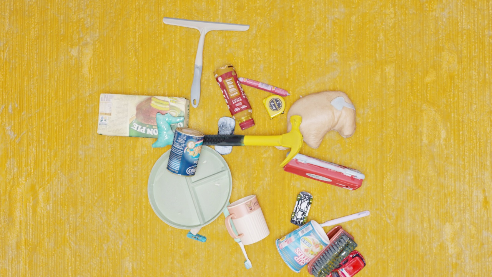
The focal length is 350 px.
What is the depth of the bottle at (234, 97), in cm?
94.3
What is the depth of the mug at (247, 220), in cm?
91.0
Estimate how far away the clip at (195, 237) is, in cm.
96.3
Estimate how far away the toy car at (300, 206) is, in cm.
93.3
